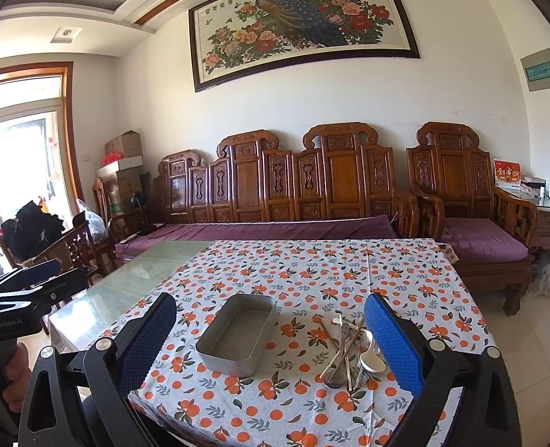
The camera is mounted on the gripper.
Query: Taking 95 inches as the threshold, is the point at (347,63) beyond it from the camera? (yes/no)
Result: No.
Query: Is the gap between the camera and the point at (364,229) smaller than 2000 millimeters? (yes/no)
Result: Yes.
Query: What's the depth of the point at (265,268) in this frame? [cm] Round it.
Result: 79 centimeters.
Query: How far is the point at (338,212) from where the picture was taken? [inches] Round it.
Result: 60 inches.
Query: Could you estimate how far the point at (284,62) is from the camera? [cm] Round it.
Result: 143 centimeters.
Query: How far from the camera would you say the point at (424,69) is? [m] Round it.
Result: 1.12 meters.
